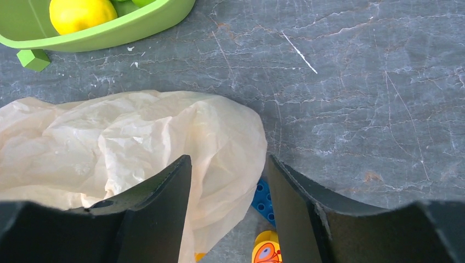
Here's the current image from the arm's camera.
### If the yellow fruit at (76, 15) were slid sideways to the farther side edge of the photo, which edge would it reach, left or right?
right

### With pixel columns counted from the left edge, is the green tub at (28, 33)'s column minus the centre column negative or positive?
negative

